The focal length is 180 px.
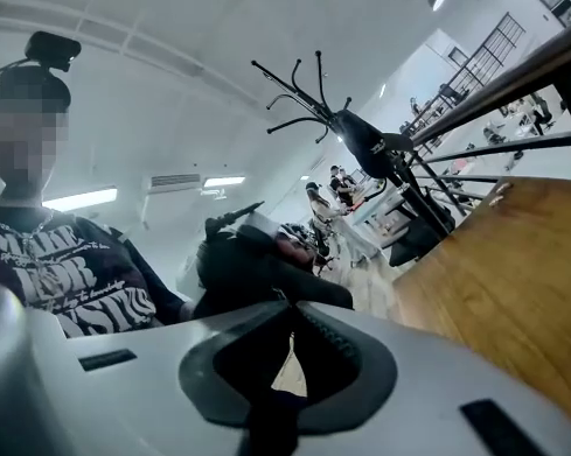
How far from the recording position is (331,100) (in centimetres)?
337.0

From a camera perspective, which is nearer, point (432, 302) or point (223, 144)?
point (432, 302)

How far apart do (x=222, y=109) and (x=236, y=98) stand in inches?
12.23

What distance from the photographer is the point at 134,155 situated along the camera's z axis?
6.639 ft

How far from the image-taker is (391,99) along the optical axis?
358.8 centimetres

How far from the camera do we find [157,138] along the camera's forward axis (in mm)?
2115

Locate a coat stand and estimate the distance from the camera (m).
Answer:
[419, 203], 0.559 m

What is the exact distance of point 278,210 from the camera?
17.435 feet

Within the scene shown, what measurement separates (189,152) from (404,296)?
3.491m

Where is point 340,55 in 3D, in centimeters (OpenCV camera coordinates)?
(107.4, -345.4, 249.4)

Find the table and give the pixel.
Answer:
(544, 285)

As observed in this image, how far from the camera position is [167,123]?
2.059 meters

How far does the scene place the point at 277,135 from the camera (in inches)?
156.23

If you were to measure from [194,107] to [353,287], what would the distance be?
3656 millimetres

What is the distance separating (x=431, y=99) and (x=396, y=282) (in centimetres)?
525.2

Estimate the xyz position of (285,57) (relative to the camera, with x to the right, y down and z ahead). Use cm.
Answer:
(-3.4, -303.1, 233.9)

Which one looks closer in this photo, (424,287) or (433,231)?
(424,287)

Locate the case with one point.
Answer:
(248,267)

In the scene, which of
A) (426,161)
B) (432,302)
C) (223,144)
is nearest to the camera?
(432,302)

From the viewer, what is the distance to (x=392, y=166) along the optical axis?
1.779ft
